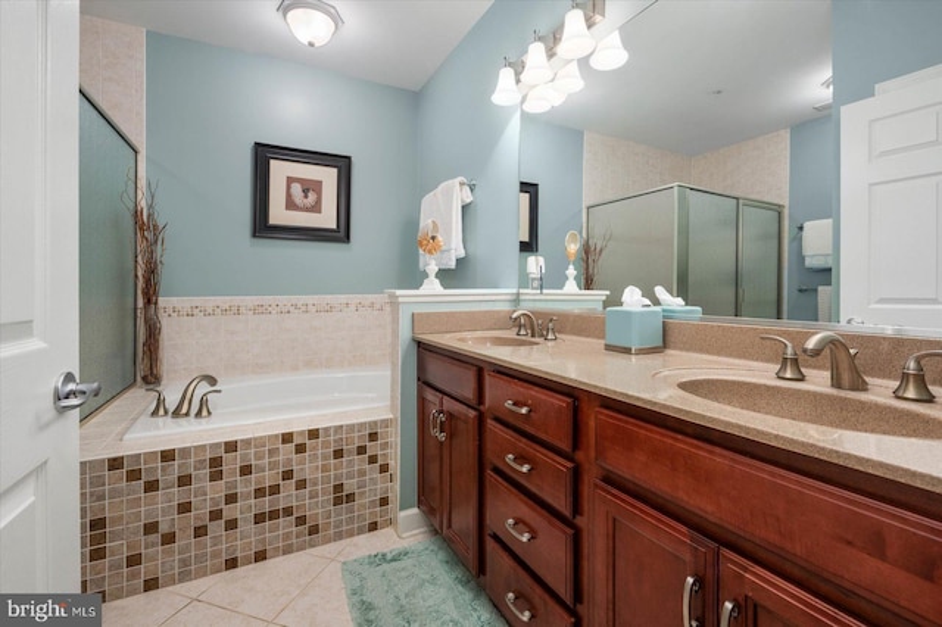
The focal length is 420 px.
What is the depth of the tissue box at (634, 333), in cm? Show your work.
Opposite edges: (604, 330), (664, 330)
Real size: about 18.7 cm
Size in pixels = 664 - 604 = 60 px
Depth = focal length * real size / size in pixels = 420 * 18.7 / 60 = 130.9 cm
